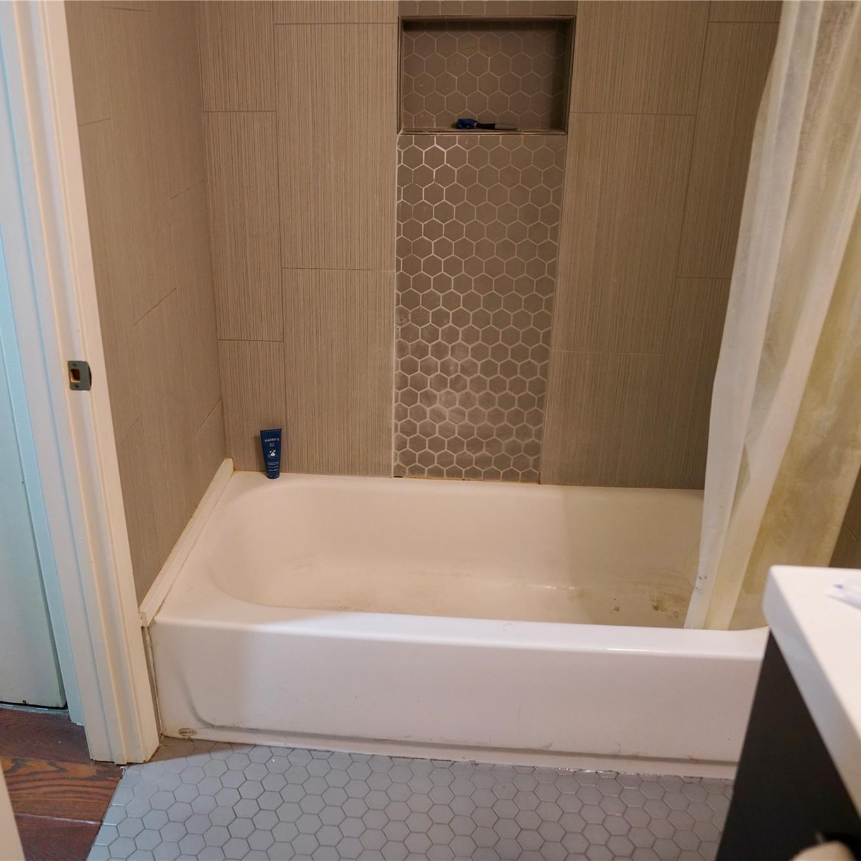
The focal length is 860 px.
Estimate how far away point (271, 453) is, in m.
2.535
